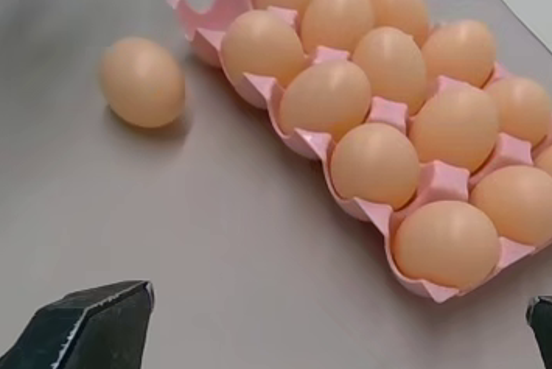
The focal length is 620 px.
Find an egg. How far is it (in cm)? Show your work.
Pixel: (142, 80)
Edges: (100, 82), (184, 82)
Size in the image = 184 − 100 = 84 px
Actual size ≈ 4.1 cm
Distance from the camera = focal length × actual size ÷ size in the image = 620 × 4.1 ÷ 84 = 30.3 cm
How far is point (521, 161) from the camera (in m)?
0.290
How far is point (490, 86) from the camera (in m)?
0.314
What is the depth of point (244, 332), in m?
0.244
